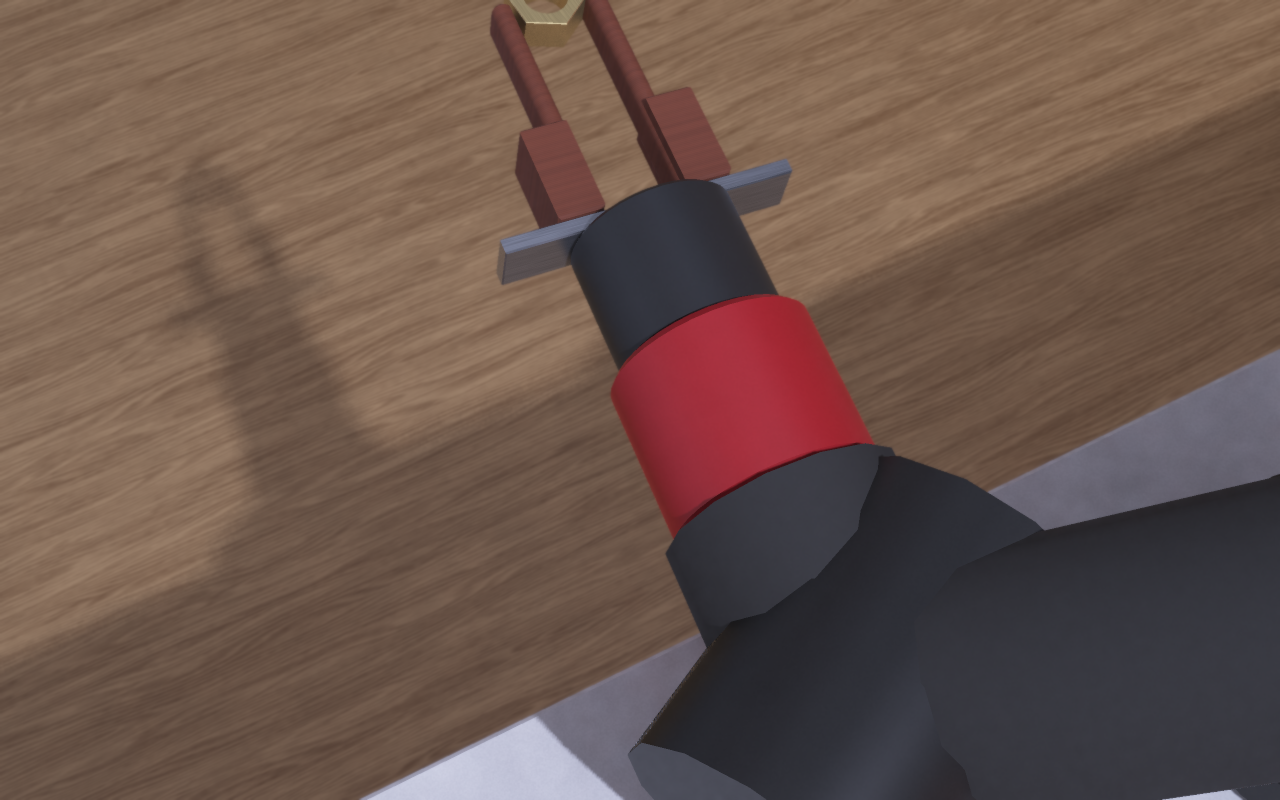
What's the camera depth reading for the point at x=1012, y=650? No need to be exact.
0.5m
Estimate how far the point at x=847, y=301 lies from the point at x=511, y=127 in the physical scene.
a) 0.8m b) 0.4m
b) 0.4m
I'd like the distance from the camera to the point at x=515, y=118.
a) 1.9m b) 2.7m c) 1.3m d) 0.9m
a) 1.9m
